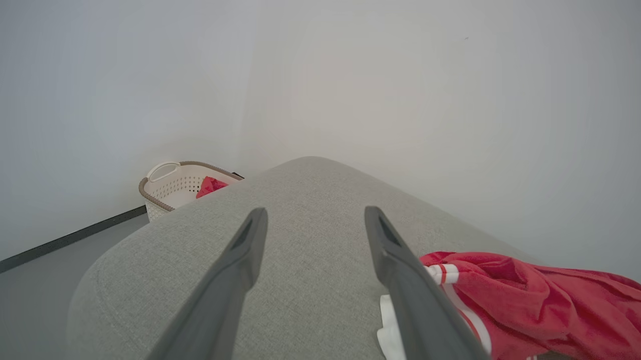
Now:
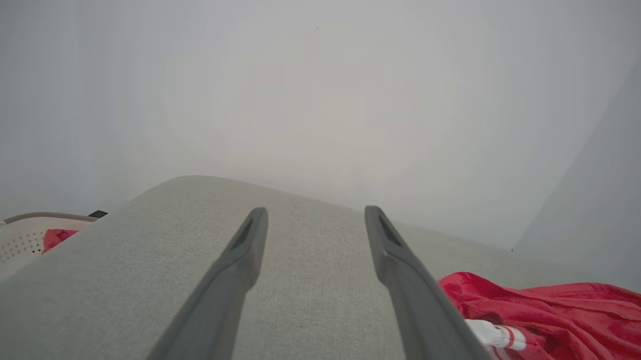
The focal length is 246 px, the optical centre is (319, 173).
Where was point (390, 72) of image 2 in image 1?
[544, 70]
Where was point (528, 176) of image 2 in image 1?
out of view
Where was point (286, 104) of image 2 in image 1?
[417, 91]
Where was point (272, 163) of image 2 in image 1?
[387, 147]
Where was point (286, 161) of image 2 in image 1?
[402, 148]
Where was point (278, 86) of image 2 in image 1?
[414, 73]
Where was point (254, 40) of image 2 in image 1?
[401, 27]
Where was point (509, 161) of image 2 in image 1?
out of view
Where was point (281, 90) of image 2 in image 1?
[415, 77]
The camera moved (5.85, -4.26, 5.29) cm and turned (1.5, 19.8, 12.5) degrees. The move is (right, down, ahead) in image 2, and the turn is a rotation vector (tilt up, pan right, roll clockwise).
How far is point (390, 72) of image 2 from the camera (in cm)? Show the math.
In image 1: (544, 70)
Lens distortion: too large to triangulate
Depth by eye ≈ 56.4 cm
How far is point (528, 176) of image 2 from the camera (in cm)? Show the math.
In image 1: out of view, so can't triangulate
Depth by eye ≈ 67.7 cm
